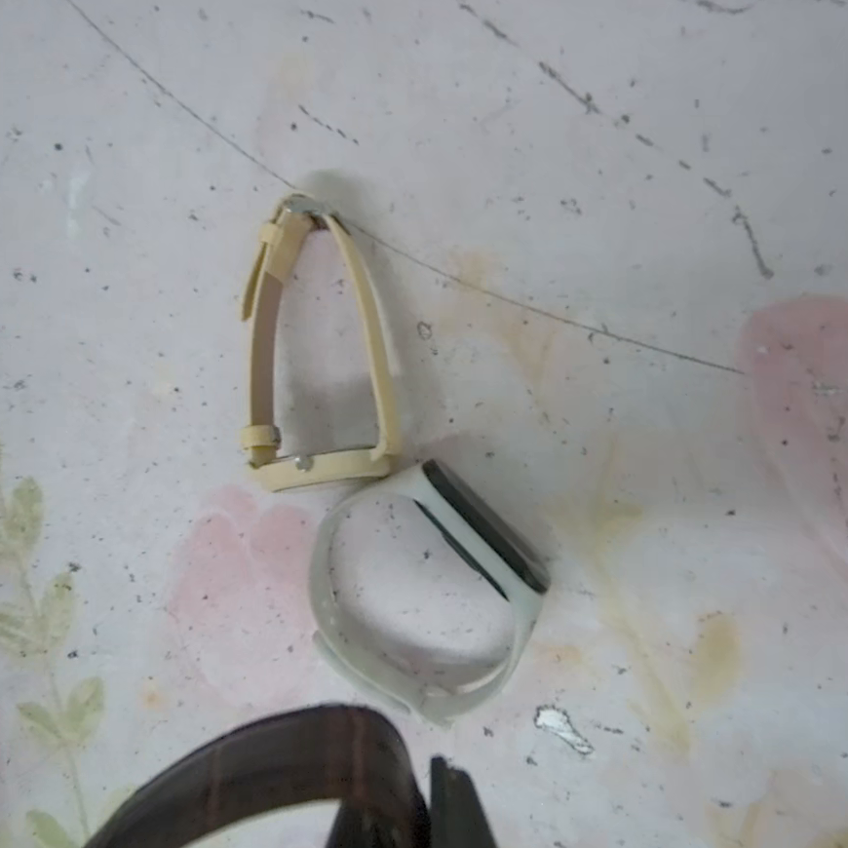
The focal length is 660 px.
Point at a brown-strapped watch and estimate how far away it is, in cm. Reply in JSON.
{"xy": [301, 216], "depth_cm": 18.8}
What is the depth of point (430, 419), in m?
0.193
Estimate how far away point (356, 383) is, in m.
0.197
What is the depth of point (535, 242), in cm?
18.3
